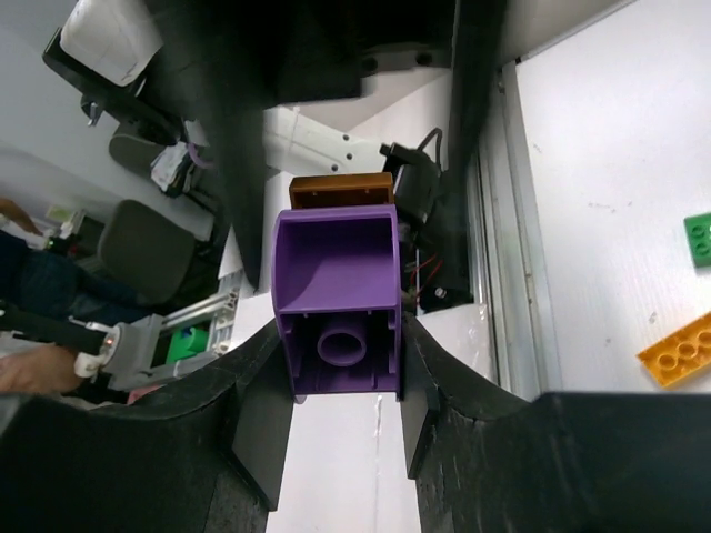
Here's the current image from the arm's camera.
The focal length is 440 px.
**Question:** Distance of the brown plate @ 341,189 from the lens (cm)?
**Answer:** Around 13.0 cm.

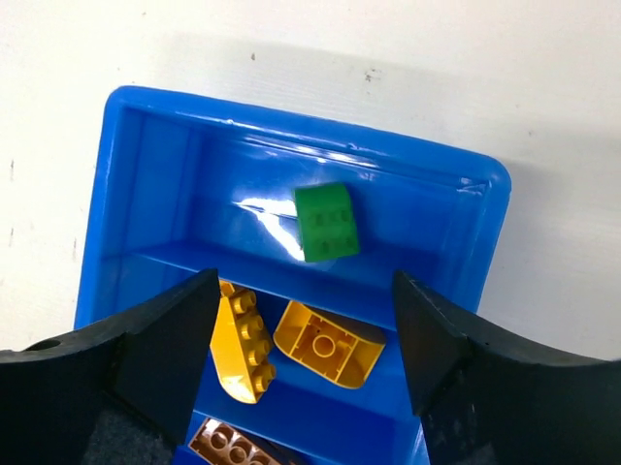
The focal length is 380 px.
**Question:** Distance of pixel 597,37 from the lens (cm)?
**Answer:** Around 21.7 cm.

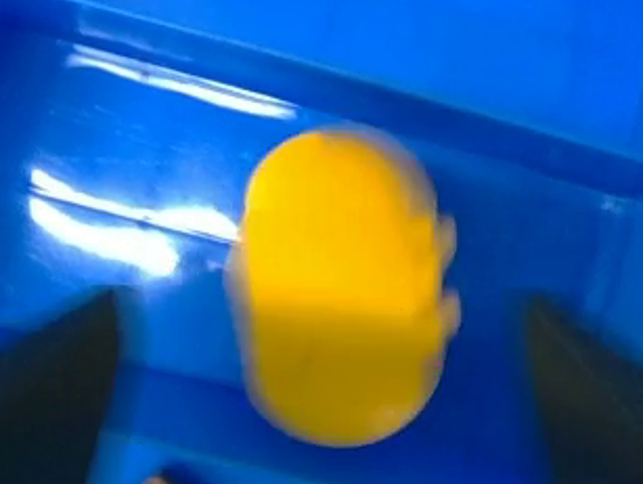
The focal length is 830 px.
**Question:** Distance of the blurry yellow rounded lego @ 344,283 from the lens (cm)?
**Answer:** Around 16.5 cm.

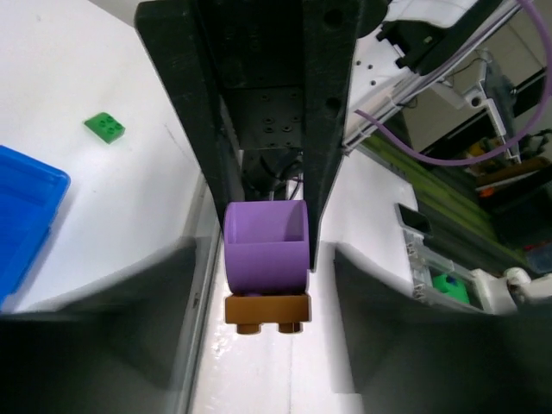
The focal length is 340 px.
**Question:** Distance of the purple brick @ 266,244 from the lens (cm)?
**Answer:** Around 12.8 cm.

